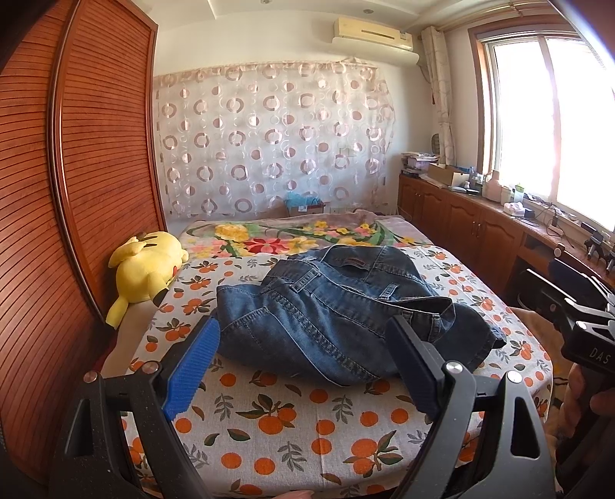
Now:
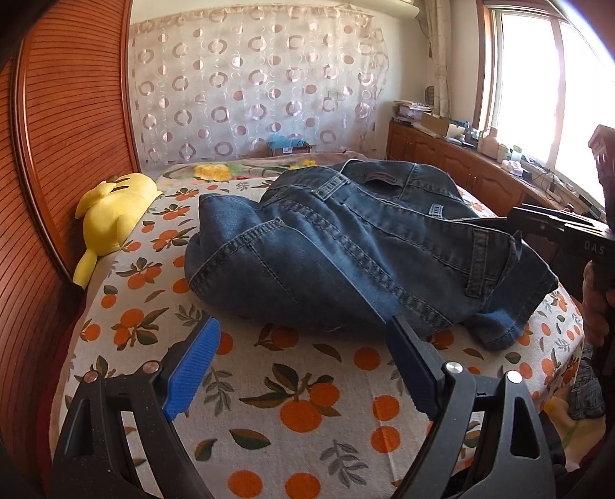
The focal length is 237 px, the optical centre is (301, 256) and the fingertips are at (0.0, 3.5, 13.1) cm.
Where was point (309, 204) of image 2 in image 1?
[287, 296]
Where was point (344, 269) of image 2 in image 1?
[300, 341]
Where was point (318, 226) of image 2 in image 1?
[290, 312]
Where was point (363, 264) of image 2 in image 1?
[315, 337]
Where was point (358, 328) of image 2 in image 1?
[310, 376]
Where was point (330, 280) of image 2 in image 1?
[290, 348]
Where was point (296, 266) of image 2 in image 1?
[270, 339]
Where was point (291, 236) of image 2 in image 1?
[270, 320]
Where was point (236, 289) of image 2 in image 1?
[238, 348]
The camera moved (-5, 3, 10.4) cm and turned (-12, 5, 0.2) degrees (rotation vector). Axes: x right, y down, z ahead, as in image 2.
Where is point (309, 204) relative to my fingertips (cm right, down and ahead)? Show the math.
Match in image 1: (287, 296)
Lens distortion: small
With the camera's turn undone = (287, 296) rotated by (12, -5, -0.2) degrees = (266, 246)
Shift in x = 266 - 309 = -43 px
Pixels from centre = 266 - 301 = -35 px
Depth = (focal length * move right - pixels from centre * move ahead) / shift = (237 * (-5) - (-35) * 10.4) / (-43) = (-1185 - (-364)) / (-43) = -821 / (-43) = 19.1 cm
Right of the camera = (x - centre x) * depth / focal length = (309 - 301) * 19.1 / 237 = 0.6 cm
Down from the camera = (y - centre y) * depth / focal length = (204 - 256) * 19.1 / 237 = -4.2 cm
From the fingertips = (right, down, depth) - fingertips = (0.6, -4.2, 19.1) - (0.0, 3.5, 13.1) = (0.6, -7.7, 6.0) cm
Between the fingers? no
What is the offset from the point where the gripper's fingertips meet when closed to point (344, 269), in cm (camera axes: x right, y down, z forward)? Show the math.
Match in image 1: (300, 341)
Lens distortion: small
With the camera's turn undone = (300, 341) rotated by (12, -5, -0.2) degrees = (280, 288)
Shift in x = 280 - 344 = -64 px
Pixels from centre = 280 - 301 = -21 px
Depth = (focal length * move right - pixels from centre * move ahead) / shift = (237 * (-5) - (-21) * 10.4) / (-64) = (-1185 - (-218.4)) / (-64) = -966.6 / (-64) = 15.1 cm
Right of the camera = (x - centre x) * depth / focal length = (344 - 301) * 15.1 / 237 = 2.7 cm
Down from the camera = (y - centre y) * depth / focal length = (269 - 256) * 15.1 / 237 = 0.8 cm
From the fingertips = (right, down, depth) - fingertips = (2.7, 0.8, 15.1) - (0.0, 3.5, 13.1) = (2.7, -2.7, 2.0) cm
Between the fingers? no
